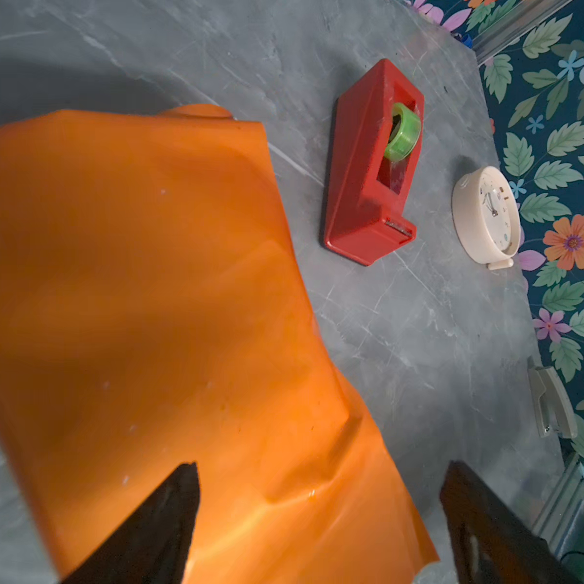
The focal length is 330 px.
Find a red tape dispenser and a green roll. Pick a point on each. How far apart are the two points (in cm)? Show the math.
Red tape dispenser: at (378, 126), depth ~ 27.0 cm
Green roll: at (407, 124), depth ~ 27.1 cm
Gap across the image ~ 2.5 cm
Depth gap = 27.1 - 27.0 = 0.1 cm
Distance = sqrt(gap across the image**2 + depth gap**2) = sqrt(2.5**2 + 0.1**2) = 2.5 cm
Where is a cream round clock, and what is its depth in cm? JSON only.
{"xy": [485, 211], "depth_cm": 43.6}
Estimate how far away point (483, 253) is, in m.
0.452
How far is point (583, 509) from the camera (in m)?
0.583
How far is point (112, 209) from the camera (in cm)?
12.6
